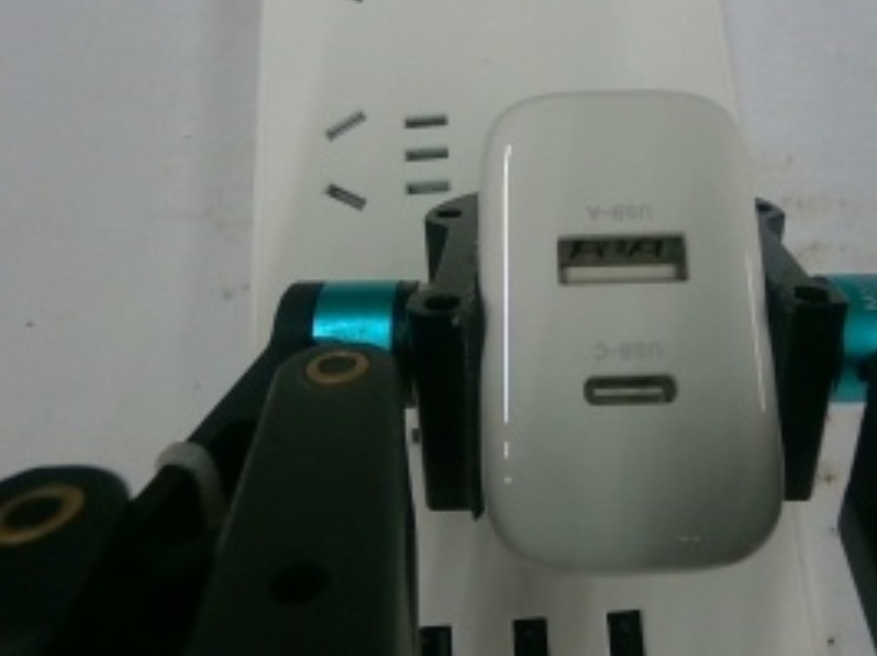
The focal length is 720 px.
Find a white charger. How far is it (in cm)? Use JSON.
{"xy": [631, 400], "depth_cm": 8.7}
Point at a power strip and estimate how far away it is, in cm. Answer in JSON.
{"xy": [459, 4], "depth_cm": 13.3}
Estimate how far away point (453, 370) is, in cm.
8.6
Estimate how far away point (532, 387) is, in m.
0.09
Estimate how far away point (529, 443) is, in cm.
8.7
